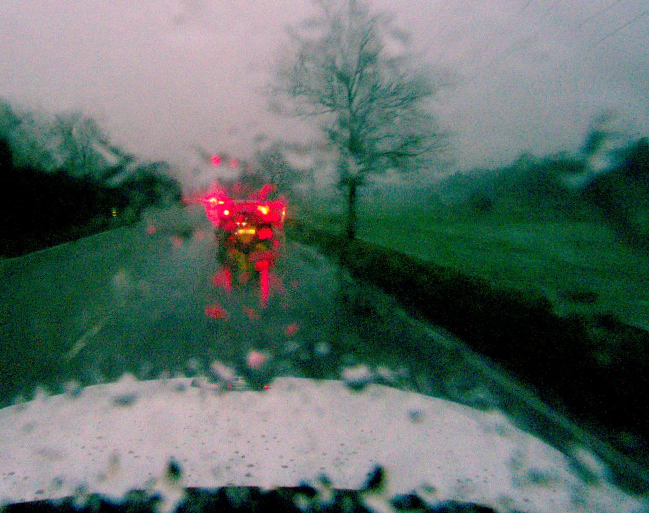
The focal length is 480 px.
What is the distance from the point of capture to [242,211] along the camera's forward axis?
538 inches

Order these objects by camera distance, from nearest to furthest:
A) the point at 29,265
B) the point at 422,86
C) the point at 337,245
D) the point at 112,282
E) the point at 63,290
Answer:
the point at 63,290 < the point at 112,282 < the point at 29,265 < the point at 337,245 < the point at 422,86

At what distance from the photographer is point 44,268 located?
9.71 meters

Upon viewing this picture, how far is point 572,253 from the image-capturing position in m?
42.1

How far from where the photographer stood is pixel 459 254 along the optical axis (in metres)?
38.8

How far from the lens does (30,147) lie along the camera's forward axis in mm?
26220

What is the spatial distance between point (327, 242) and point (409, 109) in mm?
11252

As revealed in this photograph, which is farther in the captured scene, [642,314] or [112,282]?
[642,314]

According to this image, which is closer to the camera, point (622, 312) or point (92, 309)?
point (92, 309)

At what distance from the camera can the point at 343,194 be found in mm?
27434

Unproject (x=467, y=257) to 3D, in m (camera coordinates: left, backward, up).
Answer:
(-9.90, -37.89, 0.15)

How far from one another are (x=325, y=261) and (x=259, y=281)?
2970 mm

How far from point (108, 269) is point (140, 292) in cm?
275

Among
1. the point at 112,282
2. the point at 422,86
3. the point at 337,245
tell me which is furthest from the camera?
the point at 422,86

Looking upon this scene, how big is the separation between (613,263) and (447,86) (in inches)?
780

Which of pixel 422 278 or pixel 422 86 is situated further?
pixel 422 86

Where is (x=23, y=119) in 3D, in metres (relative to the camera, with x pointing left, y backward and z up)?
(15.31, -21.50, 6.80)

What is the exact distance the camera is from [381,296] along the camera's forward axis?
774 cm

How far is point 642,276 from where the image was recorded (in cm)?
3150

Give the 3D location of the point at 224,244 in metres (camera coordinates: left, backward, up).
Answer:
(2.91, -13.59, 0.33)

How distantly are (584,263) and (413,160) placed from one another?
18.1 metres

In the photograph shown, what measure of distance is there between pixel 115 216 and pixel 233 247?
48.1ft

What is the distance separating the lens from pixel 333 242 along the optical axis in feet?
50.9
